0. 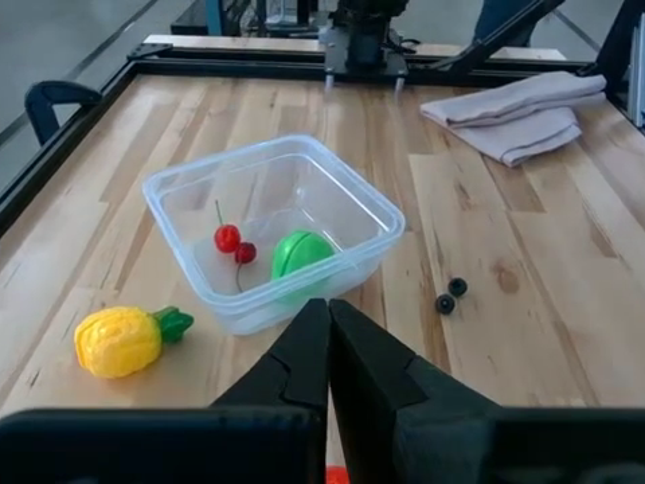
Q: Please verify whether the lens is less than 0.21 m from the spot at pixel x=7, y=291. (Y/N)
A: N
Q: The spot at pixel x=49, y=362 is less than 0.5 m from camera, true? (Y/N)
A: Y
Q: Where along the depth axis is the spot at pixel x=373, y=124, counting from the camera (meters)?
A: The depth is 0.591 m.
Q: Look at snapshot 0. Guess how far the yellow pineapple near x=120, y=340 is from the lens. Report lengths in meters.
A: Its depth is about 0.280 m.
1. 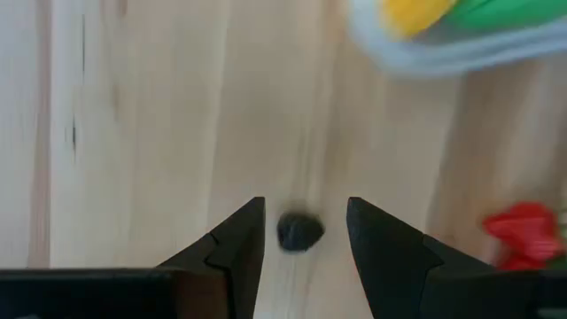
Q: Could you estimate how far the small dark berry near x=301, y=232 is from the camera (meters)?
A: The small dark berry near x=301, y=232 sits about 0.166 m away.
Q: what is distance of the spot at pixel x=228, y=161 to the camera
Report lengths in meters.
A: Estimated at 0.165 m.
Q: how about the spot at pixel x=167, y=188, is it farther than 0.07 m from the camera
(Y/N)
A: Y
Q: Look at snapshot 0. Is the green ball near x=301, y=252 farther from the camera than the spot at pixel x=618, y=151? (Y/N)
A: N
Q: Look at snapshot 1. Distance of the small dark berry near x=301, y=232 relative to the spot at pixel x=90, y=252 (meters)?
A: They're about 0.126 m apart.
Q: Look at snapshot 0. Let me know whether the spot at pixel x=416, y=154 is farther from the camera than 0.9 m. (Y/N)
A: N
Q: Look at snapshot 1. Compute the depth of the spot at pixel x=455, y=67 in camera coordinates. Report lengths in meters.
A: 0.163 m or so.
